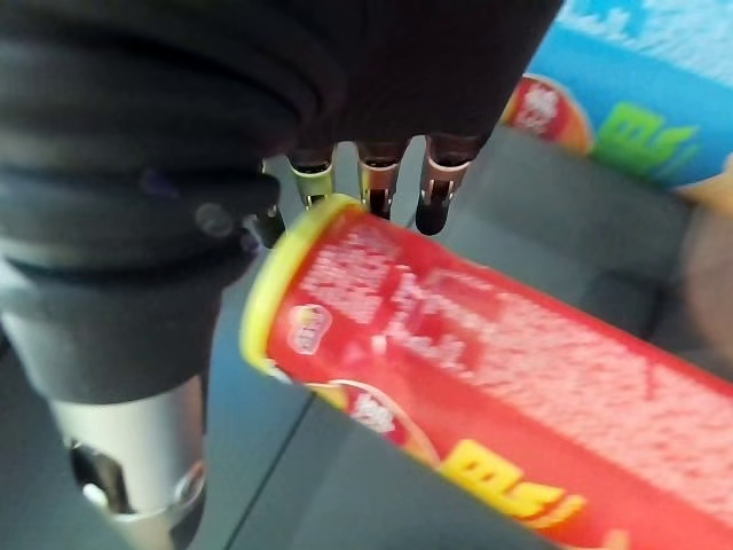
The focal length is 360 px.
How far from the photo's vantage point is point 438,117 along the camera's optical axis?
76 mm

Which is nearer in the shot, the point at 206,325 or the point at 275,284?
the point at 206,325

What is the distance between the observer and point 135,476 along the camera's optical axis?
63mm

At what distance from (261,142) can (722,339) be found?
33.5cm

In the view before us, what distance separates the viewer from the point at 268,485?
285 mm

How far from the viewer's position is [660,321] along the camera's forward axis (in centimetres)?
28.6

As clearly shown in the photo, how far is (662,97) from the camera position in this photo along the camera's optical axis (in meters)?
0.14

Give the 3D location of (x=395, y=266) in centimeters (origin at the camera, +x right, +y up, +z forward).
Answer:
(1.4, 0.8, 10.9)

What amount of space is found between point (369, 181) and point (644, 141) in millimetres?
128

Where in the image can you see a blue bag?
(643,102)

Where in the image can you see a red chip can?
(481, 377)

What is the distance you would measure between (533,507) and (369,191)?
110 mm

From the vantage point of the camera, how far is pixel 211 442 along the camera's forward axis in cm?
29.8

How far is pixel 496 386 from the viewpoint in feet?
0.31

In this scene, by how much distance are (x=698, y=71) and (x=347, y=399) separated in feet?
0.59

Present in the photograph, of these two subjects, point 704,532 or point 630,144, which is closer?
point 704,532

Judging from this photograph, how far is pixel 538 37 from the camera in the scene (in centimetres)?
6.0

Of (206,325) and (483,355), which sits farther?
(483,355)

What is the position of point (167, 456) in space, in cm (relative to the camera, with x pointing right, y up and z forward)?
(-3.3, -3.0, 6.6)
